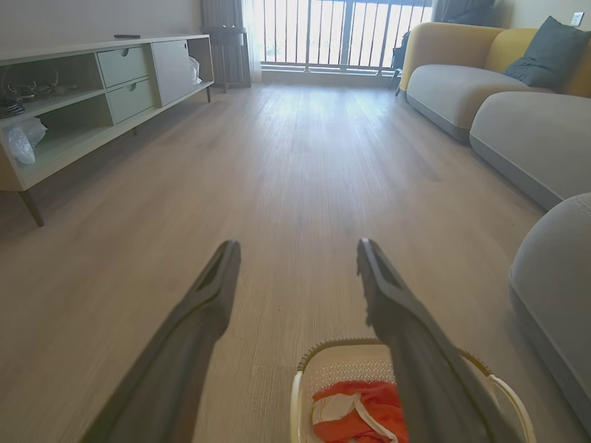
[request] Estimate the camera's range to the spot at pixel (298, 20). Answer in a sentence.
[reply] I'd estimate 307.1cm.
[request] How far is the spot at pixel (582, 406) located from the spot at pixel (298, 20)? Tell me briefly.
[reply] 358.2cm or so.
[request] So how far is the spot at pixel (538, 347) from the spot at pixel (109, 355)? Answer in a sentence.
[reply] It's about 86.0cm.
[request] From the camera, how far is the spot at pixel (538, 347)? Tell me briefly.
[reply] 56.5cm, roughly.
[request] Hey, which is nearer the camera, the spot at pixel (109, 355) or the spot at pixel (582, 406)? Answer in a sentence.
[reply] That would be the spot at pixel (582, 406).
[request] What's the distance to the spot at pixel (99, 169) from the camera position? Tell me briefly.
[reply] Approximately 135.6cm.
[request] Measure how much further back the spot at pixel (276, 178) is relative to the spot at pixel (74, 395). Tell me briefly.
[reply] 74.4cm.
[request] how far is it the spot at pixel (74, 395) to the spot at pixel (99, 169)
Tell me briefly.
[reply] Just about 107.4cm.
